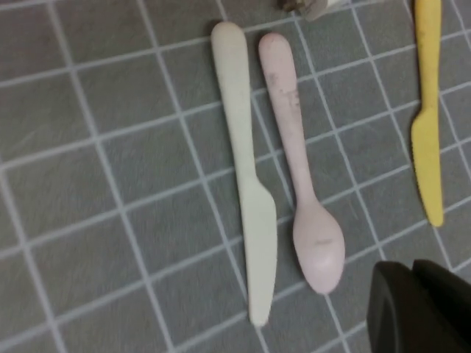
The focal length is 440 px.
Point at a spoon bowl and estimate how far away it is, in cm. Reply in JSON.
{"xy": [317, 250], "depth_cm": 26.5}
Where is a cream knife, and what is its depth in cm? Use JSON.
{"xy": [246, 198], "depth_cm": 26.2}
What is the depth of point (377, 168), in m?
0.303
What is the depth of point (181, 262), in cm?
24.7
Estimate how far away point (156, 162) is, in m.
0.252
